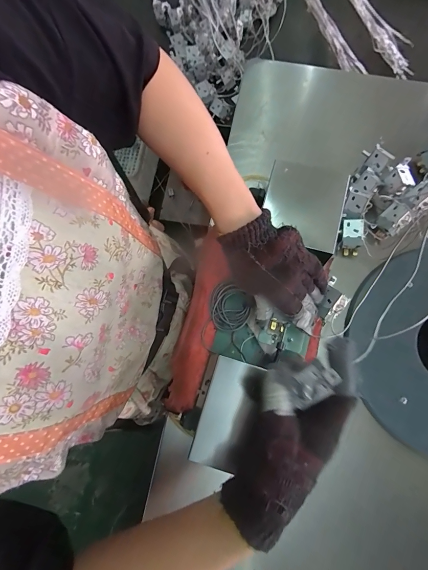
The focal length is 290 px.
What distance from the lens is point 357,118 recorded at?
1.966ft

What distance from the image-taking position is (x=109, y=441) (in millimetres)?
1311

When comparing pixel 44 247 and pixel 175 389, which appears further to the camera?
pixel 175 389

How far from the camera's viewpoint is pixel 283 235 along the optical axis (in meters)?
0.333

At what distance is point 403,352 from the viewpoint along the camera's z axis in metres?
0.445

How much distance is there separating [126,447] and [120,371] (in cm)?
123.4

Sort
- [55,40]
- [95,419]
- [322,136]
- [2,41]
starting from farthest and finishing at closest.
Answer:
[322,136]
[95,419]
[55,40]
[2,41]

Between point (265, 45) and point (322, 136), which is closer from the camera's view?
point (322, 136)

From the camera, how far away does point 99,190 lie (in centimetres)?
23.9

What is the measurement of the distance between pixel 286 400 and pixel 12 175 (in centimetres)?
25.6

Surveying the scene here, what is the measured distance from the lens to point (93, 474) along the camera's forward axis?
3.955ft

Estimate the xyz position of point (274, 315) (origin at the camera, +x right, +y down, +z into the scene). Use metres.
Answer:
(0.084, 0.042, 0.384)

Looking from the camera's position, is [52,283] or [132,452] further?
[132,452]

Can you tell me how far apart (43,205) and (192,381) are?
0.312m

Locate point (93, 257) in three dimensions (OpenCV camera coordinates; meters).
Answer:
(-0.092, -0.021, 0.232)

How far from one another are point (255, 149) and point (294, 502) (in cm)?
67.3

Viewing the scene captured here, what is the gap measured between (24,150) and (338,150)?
2.109ft

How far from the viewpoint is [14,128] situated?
0.184m

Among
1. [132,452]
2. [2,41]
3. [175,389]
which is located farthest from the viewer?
[132,452]

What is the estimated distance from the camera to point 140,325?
0.324 meters

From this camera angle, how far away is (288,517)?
8.90 inches

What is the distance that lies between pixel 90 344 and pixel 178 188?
1.232m

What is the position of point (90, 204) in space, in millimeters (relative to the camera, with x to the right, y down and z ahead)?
(-93, -62, 230)
